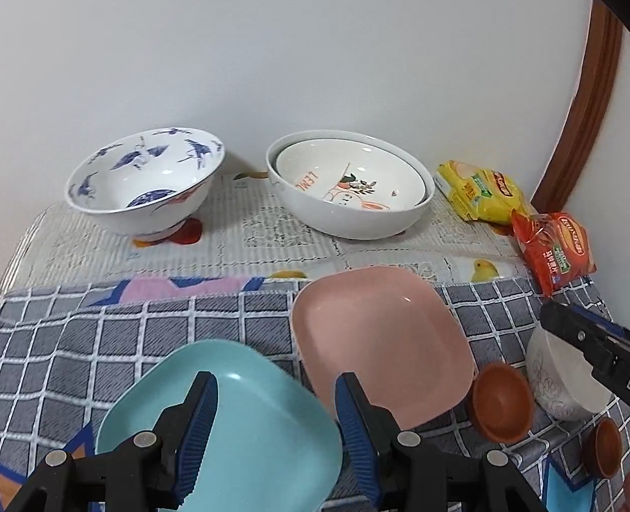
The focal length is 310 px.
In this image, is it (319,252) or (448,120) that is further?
(448,120)

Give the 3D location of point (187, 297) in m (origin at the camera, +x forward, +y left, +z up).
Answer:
(0.248, 0.108, -0.034)

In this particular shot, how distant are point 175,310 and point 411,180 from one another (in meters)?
0.312

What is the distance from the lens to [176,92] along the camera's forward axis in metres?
0.332

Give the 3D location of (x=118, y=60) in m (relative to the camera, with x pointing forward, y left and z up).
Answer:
(0.275, 0.228, 0.259)

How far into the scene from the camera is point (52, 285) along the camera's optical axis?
24.9 cm

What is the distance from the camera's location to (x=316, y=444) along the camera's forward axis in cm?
17.0

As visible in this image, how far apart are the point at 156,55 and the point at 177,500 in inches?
16.63

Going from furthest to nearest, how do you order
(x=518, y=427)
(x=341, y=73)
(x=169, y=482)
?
(x=341, y=73) > (x=518, y=427) > (x=169, y=482)

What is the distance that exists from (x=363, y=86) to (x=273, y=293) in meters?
0.316

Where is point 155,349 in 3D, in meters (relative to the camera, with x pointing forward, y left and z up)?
(0.214, 0.125, -0.072)

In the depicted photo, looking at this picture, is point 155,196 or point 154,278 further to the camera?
point 155,196

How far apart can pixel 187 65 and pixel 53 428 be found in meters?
0.407

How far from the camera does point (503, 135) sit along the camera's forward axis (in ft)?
1.572

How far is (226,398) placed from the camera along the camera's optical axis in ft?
0.627

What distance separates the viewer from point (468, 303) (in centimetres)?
30.4

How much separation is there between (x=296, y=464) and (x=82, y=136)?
1.505 ft

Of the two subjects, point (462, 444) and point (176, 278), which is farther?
point (176, 278)

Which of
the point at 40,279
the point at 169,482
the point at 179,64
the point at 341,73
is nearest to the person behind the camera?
the point at 169,482

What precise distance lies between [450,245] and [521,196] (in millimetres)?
216

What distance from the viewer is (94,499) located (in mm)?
46

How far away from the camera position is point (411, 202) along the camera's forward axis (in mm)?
366

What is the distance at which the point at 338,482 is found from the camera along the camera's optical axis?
0.554ft
